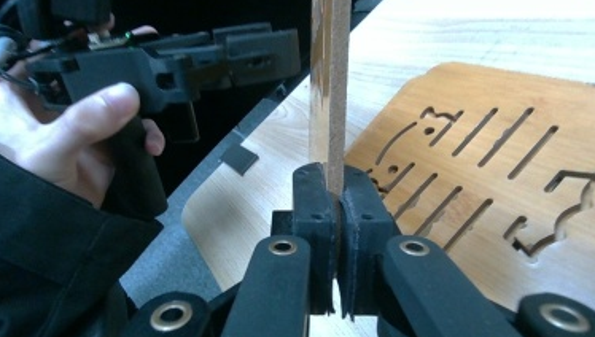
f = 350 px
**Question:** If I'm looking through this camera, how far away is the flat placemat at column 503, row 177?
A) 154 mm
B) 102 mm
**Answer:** A

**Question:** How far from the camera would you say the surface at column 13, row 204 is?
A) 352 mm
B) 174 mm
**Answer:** B

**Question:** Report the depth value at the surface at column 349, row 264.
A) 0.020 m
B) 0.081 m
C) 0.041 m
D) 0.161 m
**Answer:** B

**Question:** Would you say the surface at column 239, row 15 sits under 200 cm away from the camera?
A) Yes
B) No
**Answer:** A

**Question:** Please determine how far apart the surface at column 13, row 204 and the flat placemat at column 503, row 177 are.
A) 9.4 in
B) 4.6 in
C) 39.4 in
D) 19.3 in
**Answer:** A

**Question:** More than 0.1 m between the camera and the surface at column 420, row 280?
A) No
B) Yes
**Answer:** A

